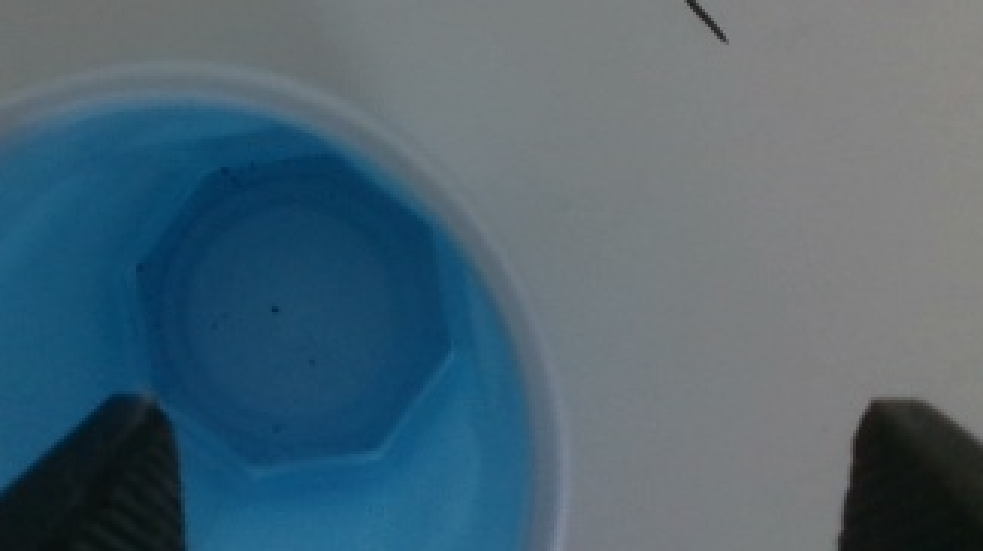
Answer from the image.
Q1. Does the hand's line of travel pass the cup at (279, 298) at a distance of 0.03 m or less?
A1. no

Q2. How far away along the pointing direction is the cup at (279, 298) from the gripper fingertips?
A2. The cup at (279, 298) is 0.088 m ahead.

